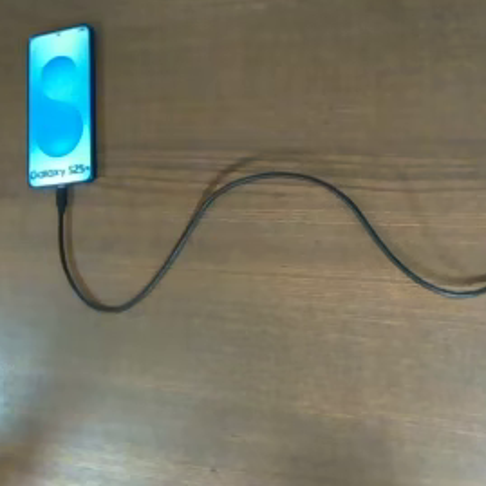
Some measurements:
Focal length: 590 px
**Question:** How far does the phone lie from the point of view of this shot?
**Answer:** I'd estimate 0.572 m.

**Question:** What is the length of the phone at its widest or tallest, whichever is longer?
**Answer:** Around 0.158 m long.

